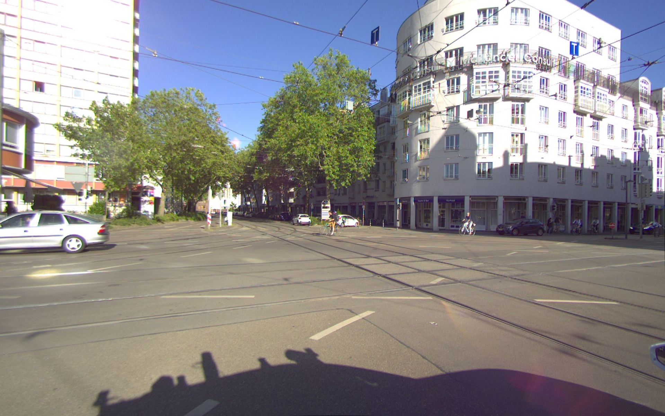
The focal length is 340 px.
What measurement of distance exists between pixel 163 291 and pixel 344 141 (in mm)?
42249

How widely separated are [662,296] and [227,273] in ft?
34.1

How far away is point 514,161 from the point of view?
108 feet

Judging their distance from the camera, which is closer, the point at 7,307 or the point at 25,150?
the point at 7,307

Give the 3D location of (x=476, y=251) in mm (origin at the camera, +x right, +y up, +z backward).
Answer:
(6219, -1712, -15014)

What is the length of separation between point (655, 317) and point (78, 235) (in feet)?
50.9

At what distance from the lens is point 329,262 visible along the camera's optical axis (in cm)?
1163

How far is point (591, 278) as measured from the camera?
9088 millimetres

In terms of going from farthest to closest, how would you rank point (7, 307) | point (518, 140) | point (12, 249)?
point (518, 140), point (12, 249), point (7, 307)

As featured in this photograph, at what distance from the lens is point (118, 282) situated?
8.91m

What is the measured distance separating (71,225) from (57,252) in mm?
931

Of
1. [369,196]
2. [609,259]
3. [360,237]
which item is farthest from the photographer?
[369,196]

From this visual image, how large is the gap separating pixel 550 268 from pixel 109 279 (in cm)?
1273

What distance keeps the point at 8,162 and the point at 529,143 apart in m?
43.2

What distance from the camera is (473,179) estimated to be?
33.2 metres

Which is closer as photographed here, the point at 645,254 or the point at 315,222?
the point at 645,254

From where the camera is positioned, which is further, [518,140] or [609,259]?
[518,140]

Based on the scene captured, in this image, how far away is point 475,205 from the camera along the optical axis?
36299 millimetres

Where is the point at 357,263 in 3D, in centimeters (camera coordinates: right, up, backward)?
(78, -174, -1171)

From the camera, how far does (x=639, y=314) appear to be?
241 inches

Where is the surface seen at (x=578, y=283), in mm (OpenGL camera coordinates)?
(6105, -1752, -8549)

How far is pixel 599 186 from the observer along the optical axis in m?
39.3

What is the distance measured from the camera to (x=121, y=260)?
12.5m
